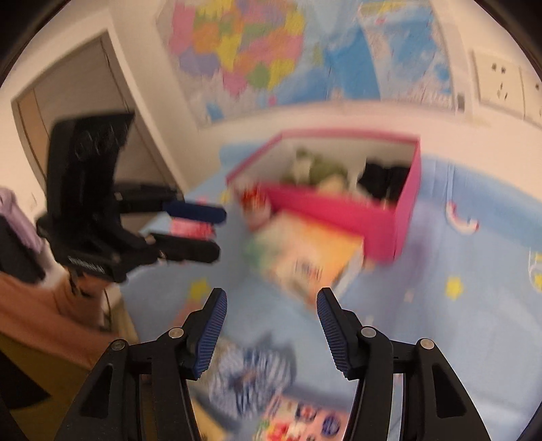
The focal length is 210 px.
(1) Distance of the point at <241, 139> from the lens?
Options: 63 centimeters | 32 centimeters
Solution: 63 centimeters
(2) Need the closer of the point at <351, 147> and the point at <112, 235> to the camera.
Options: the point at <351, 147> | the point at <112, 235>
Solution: the point at <112, 235>
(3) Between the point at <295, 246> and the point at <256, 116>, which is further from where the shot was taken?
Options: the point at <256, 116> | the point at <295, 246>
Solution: the point at <256, 116>
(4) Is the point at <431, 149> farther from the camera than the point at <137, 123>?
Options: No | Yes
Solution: No
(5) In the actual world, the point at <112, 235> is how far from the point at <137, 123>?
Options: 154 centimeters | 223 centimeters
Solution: 154 centimeters
